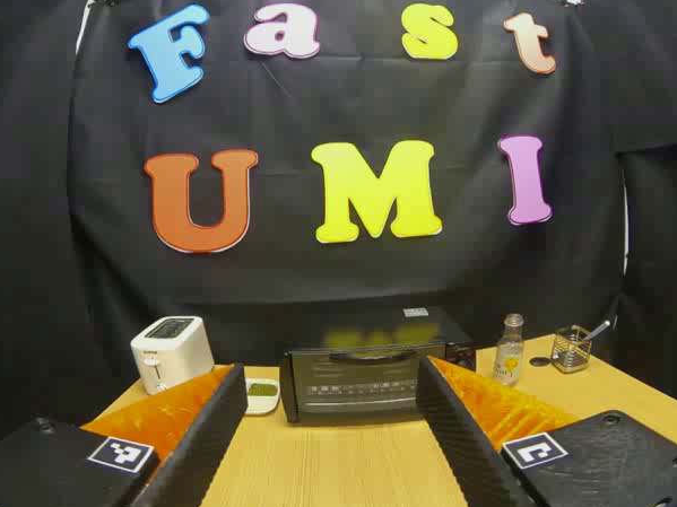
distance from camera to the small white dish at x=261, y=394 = 70.3 centimeters
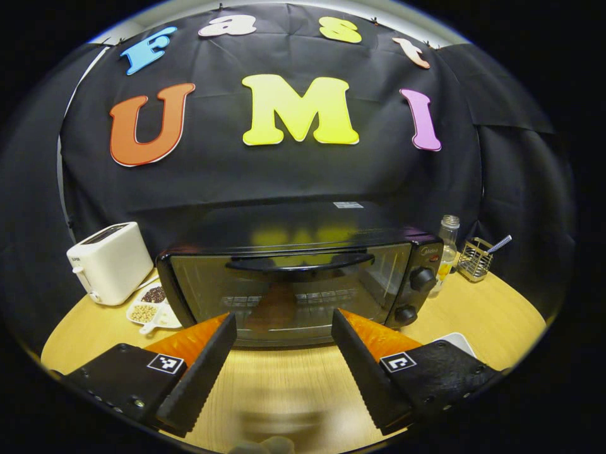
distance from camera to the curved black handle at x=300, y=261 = 16.1 centimeters
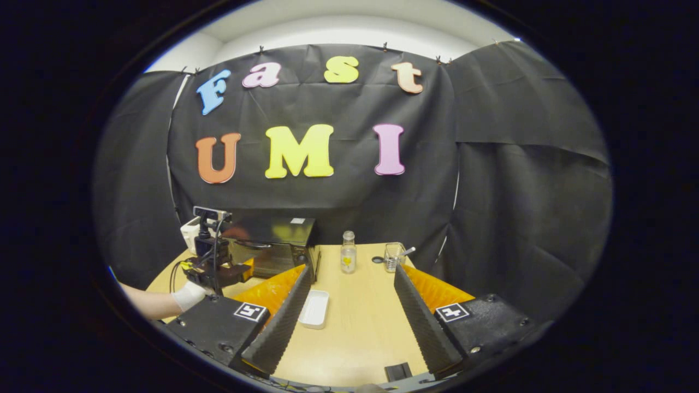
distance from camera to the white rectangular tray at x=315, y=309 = 42.1 centimeters
